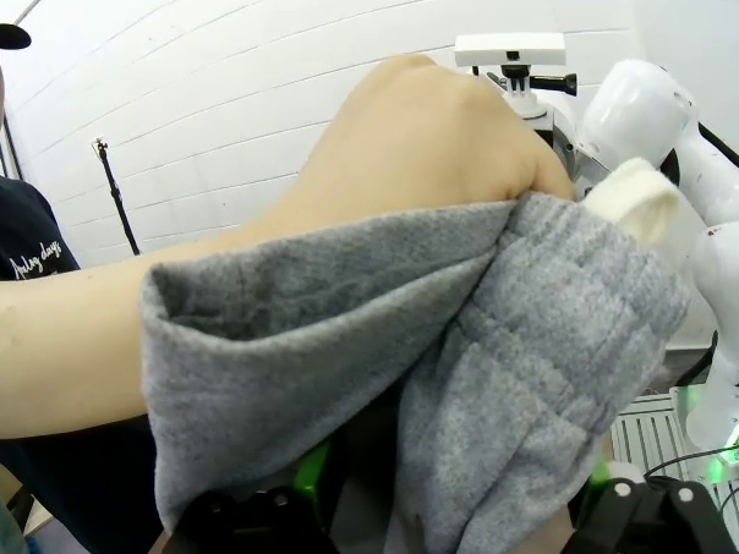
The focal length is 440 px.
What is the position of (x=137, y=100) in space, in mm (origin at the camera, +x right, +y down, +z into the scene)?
(-1118, -851, 1816)

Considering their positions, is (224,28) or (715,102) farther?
(224,28)

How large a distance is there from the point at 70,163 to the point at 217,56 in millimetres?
1255

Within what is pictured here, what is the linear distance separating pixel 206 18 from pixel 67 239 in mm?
1824

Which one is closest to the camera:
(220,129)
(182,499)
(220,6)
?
(182,499)

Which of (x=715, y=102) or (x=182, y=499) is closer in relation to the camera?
(x=182, y=499)

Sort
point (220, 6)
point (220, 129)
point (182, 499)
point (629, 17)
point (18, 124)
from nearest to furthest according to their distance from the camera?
1. point (182, 499)
2. point (629, 17)
3. point (220, 6)
4. point (220, 129)
5. point (18, 124)

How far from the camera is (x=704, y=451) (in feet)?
1.746

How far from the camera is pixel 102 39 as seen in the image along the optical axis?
169.5 centimetres

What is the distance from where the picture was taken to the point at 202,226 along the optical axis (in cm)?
204.9

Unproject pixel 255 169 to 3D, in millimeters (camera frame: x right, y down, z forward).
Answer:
(-494, -465, 1833)

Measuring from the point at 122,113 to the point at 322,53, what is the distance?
1102 millimetres

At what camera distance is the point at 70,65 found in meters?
1.807

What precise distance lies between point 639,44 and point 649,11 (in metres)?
0.139

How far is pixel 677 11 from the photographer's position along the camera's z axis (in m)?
1.088

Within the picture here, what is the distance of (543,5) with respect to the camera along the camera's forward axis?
49.50 inches

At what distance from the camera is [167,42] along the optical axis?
1641 mm

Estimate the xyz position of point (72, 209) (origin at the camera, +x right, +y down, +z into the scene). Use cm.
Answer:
(-185.8, -42.8, 231.9)

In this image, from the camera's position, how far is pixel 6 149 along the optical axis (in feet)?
7.266

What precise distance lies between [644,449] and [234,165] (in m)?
1.810

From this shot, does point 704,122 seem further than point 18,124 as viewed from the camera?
No

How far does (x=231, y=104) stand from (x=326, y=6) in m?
0.576

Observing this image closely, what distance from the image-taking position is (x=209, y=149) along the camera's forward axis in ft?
6.064
